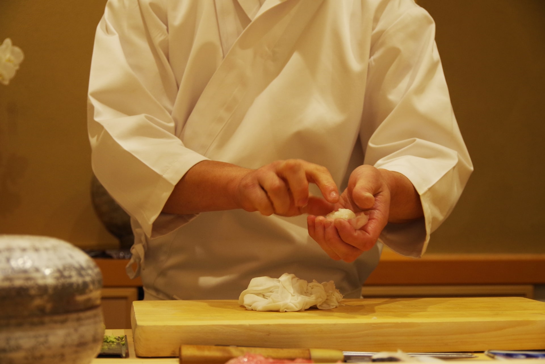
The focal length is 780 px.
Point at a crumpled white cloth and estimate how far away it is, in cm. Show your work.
Pixel: (289, 295)
Edges: (241, 293), (341, 295)
Apparent size = √((341 - 241)² + (295 - 293)²) = 100 px
Actual size ≈ 16.5 cm
Distance from the camera = focal length × actual size / apparent size = 780 × 16.5 / 100 = 128.7 cm
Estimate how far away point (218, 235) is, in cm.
147.0
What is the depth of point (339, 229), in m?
1.233
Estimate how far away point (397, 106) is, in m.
1.465
